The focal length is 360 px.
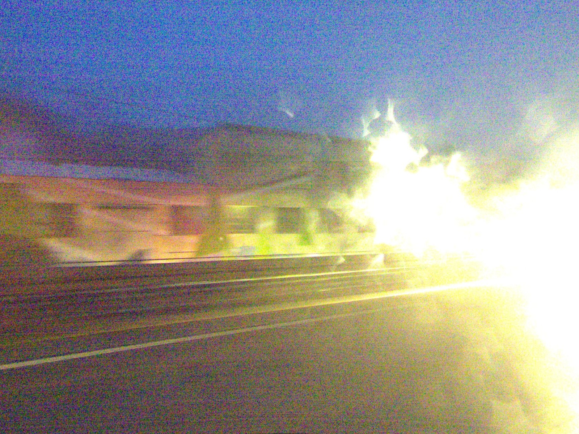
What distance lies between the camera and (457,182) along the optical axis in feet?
182

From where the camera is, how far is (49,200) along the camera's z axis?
26.9 m

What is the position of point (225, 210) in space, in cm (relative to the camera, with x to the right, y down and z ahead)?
(-597, -57, 3342)

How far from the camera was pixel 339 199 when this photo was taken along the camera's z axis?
39.0m

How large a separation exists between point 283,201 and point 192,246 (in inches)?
393

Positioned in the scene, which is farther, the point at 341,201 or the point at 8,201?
the point at 341,201

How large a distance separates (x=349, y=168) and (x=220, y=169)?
1467 cm

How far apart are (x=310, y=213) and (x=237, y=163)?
934cm

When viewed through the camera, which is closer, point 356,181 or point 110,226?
point 110,226

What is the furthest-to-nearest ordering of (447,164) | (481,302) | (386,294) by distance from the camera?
(447,164), (386,294), (481,302)

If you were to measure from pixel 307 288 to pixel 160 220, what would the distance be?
1012 inches

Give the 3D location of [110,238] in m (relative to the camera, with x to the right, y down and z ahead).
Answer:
(-14.61, 1.70, 28.80)

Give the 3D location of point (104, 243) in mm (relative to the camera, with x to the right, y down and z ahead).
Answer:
(-14981, 2084, 28646)

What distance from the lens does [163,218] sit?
1209 inches

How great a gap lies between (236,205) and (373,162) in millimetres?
17213

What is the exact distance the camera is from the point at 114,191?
2888 centimetres

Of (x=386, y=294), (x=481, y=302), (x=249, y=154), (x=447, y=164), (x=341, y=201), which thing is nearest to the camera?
(x=481, y=302)

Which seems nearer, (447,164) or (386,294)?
(386,294)

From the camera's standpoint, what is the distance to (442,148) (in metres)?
56.8

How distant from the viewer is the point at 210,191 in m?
32.5

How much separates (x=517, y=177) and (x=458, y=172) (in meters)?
20.3

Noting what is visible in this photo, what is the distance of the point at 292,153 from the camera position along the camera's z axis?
3633cm

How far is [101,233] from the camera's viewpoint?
28.6 meters
